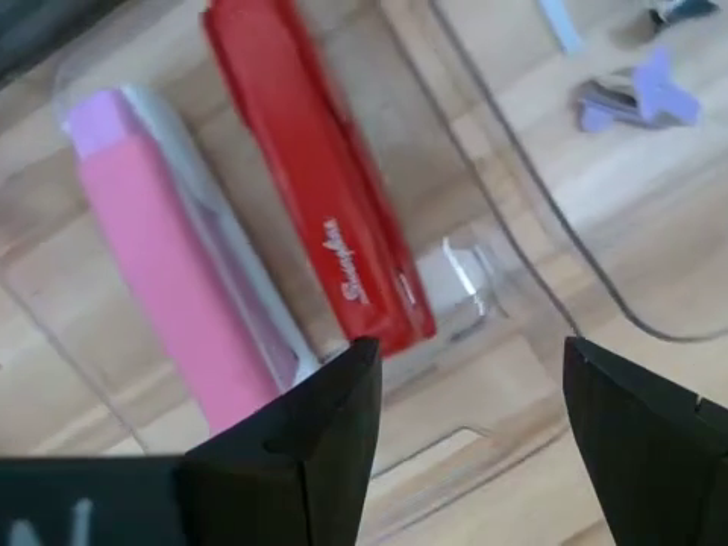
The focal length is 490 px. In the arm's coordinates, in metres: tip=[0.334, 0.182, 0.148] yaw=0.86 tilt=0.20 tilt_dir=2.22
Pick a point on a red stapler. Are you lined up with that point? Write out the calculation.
Red stapler: pixel (322, 228)
Spot straight below the gripper: (439, 267)
Offset right in the picture ~ -0.051 m
Offset up in the picture ~ 0.025 m
Picture right, in the arm's axes = (cos(yaw), sin(yaw)) = (cos(0.86), sin(0.86)) = (0.652, 0.758)
Picture up, in the arm's axes = (-sin(yaw), cos(yaw)) = (-0.758, 0.652)
Move = offset right * picture right + offset up * picture up = -0.051 * (0.652, 0.758) + 0.025 * (-0.758, 0.652) = (-0.052, -0.022) m
New position = tip + move = (0.334, 0.182) + (-0.052, -0.022) = (0.282, 0.160) m
Distance to move = sqrt((-0.052)**2 + (-0.022)**2) = 0.056 m
Lined up (within 0.02 m)? 0.056 >= 0.02, so no
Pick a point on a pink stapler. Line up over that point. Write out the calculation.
Pink stapler: pixel (170, 273)
Spot straight below the gripper: (439, 267)
Offset right in the picture ~ -0.109 m
Offset up in the picture ~ 0.007 m
Picture right, in the arm's axes = (cos(yaw), sin(yaw)) = (cos(0.86), sin(0.86)) = (0.652, 0.758)
Picture up, in the arm's axes = (-sin(yaw), cos(yaw)) = (-0.758, 0.652)
Move = offset right * picture right + offset up * picture up = -0.109 * (0.652, 0.758) + 0.007 * (-0.758, 0.652) = (-0.076, -0.078) m
New position = tip + move = (0.334, 0.182) + (-0.076, -0.078) = (0.258, 0.104) m
Distance to move = sqrt((-0.076)**2 + (-0.078)**2) = 0.109 m
Lined up before the move (within 0.02 m)? 0.109 >= 0.02, so no
